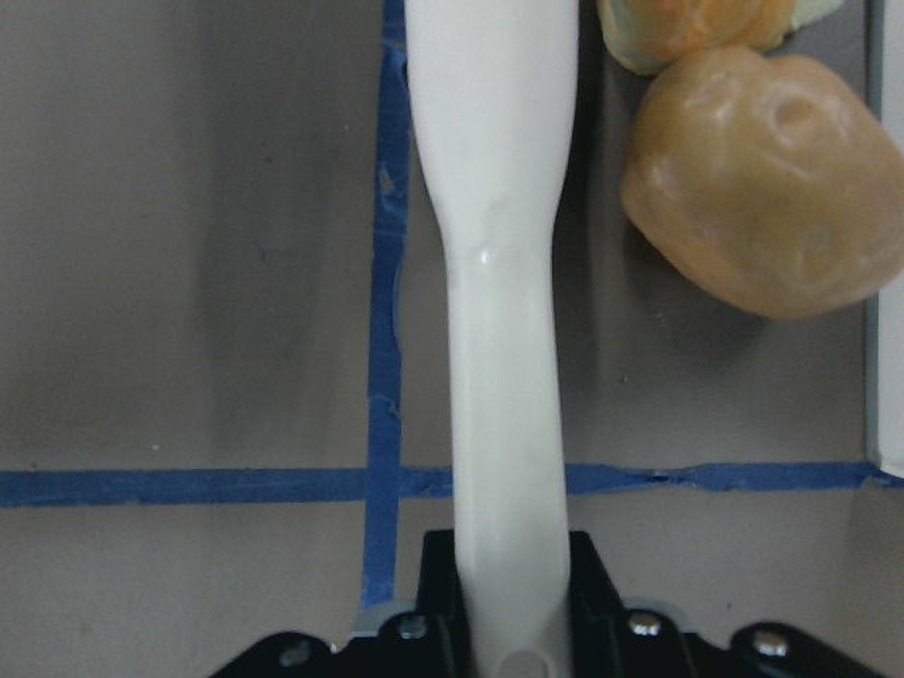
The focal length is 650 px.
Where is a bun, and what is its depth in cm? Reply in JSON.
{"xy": [763, 185], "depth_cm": 16.7}
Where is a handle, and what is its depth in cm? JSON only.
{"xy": [495, 355], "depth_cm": 14.3}
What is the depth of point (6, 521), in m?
0.181
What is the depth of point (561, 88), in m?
0.151
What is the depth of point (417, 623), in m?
0.114
